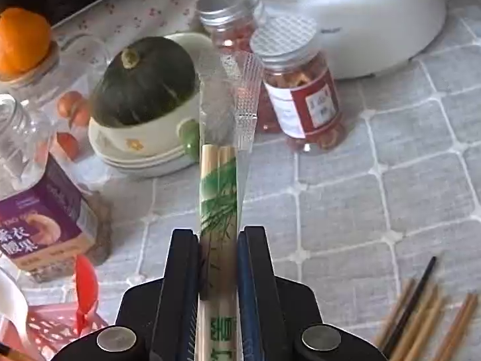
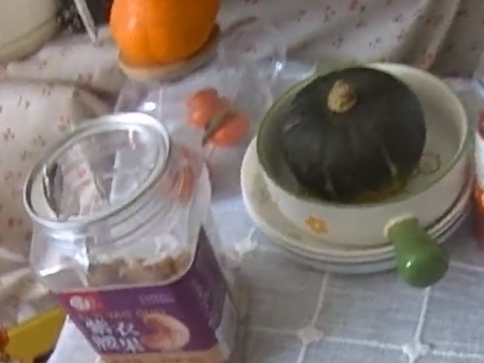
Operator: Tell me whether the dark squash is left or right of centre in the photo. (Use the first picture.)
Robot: left
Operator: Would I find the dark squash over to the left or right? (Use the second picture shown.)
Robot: right
